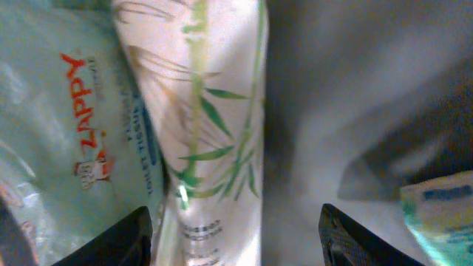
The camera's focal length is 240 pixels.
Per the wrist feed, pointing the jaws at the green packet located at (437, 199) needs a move up.
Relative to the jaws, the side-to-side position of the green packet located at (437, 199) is 0.062 m right.
